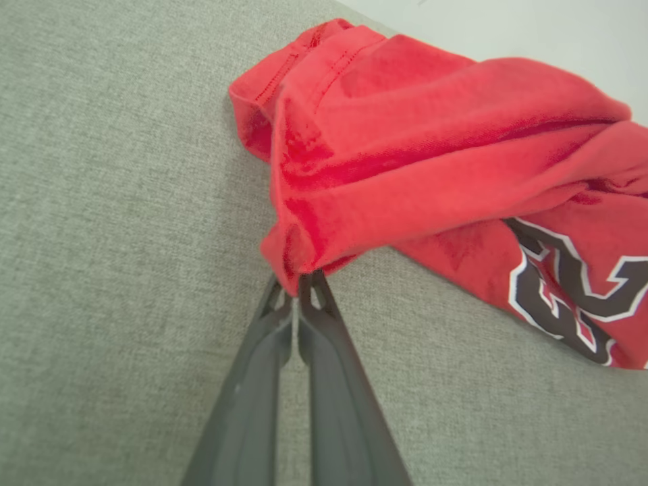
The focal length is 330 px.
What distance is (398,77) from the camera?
14.9cm

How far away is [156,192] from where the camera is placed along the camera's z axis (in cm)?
11.0

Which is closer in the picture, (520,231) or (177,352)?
(177,352)

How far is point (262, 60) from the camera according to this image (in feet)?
0.524

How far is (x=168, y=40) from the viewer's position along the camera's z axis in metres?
0.146

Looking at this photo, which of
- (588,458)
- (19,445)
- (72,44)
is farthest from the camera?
(588,458)

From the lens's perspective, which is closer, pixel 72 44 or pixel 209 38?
pixel 72 44

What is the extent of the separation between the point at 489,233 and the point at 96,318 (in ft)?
0.493

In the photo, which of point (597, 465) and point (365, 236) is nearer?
point (365, 236)

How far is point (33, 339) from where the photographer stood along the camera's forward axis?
8.1 centimetres

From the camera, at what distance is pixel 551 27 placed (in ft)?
1.561

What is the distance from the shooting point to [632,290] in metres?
0.158

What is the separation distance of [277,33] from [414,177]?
0.465ft

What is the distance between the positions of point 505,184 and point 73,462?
155 mm

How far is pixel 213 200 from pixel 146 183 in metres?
0.024

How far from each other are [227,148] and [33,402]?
0.339 feet

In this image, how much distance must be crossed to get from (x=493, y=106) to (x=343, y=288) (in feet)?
0.283

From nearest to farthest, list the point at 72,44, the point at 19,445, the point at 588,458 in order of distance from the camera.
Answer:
the point at 19,445, the point at 72,44, the point at 588,458

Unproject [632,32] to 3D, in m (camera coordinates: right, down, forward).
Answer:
(0.449, -0.305, 0.481)

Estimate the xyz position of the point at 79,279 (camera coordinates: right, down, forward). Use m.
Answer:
(-0.072, 0.011, 0.090)

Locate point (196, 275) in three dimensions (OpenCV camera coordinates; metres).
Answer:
(-0.042, 0.011, 0.105)

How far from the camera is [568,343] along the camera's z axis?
0.163 metres

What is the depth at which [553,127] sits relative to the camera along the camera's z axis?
0.412 feet
